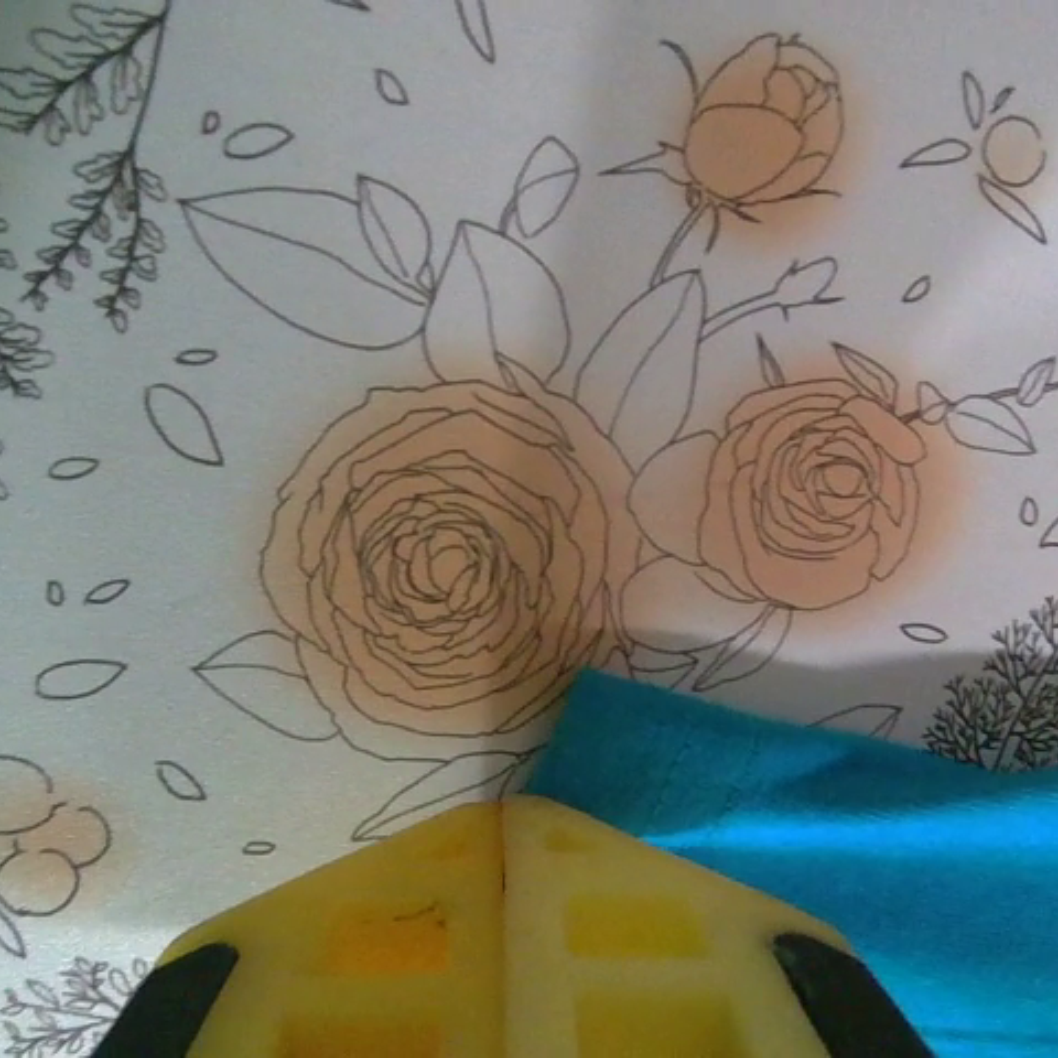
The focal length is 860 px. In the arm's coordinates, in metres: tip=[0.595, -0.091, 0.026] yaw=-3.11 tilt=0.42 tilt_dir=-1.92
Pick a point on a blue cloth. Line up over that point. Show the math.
Blue cloth: pixel (1012, 904)
Spot straight below the gripper: (502, 840)
Offset right in the picture ≈ 0.061 m
Offset up in the picture ≈ -0.012 m
Picture right, in the arm's axes = (cos(yaw), sin(yaw)) = (cos(-3.11), sin(-3.11)) = (-1.000, -0.032)
Picture up, in the arm's axes = (-sin(yaw), cos(yaw)) = (0.032, -1.000)
Move = offset right · picture right + offset up · picture up = 0.061 · (-1.000, -0.032) + (-0.012) · (0.032, -1.000) = (-0.061, 0.010) m
New position = tip + move = (0.595, -0.091) + (-0.061, 0.010) = (0.534, -0.081) m
Distance to move = √((-0.061)² + 0.010²) = 0.062 m
Lined up before the move (within 0.02 m)? 0.062 ≥ 0.02, so no
